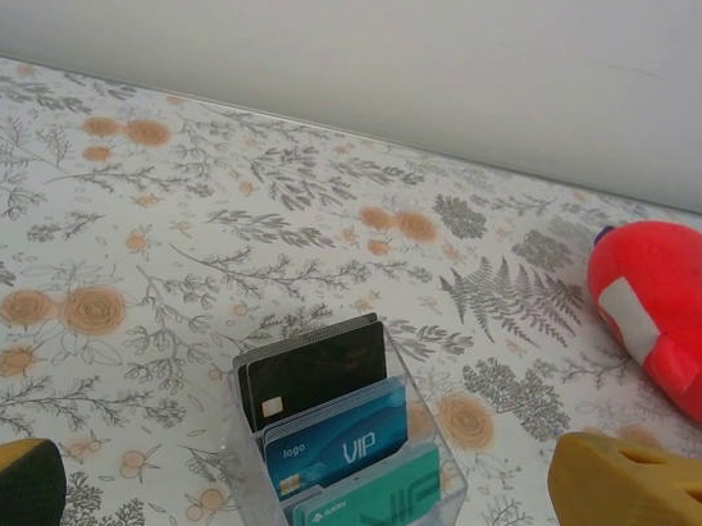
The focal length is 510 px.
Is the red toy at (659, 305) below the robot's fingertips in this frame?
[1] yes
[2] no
[2]

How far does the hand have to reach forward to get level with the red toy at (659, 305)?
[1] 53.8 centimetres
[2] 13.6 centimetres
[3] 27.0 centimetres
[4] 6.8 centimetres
[3]

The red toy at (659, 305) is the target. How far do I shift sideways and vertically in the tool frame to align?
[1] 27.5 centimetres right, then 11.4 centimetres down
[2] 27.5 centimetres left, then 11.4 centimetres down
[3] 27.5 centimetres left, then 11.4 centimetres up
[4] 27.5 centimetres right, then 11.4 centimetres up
[1]

